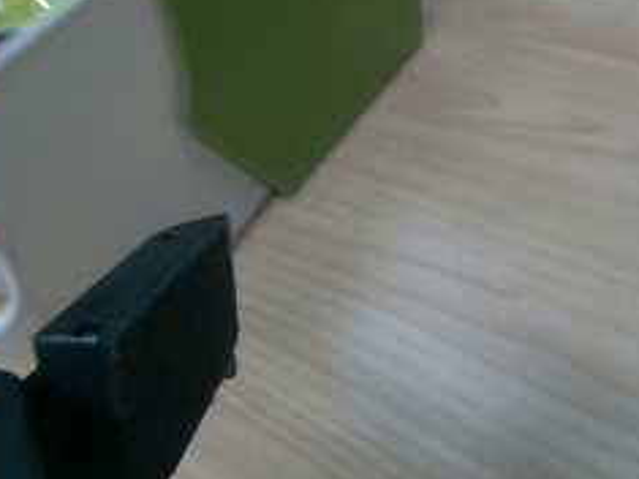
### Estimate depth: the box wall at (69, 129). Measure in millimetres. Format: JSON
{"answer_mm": 156}

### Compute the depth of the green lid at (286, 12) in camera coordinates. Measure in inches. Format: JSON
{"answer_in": 8.1}

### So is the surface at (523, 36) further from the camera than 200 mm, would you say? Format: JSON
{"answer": true}

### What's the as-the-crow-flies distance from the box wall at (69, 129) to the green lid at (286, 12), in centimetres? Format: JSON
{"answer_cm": 8.6}

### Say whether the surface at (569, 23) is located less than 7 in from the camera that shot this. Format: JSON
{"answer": false}

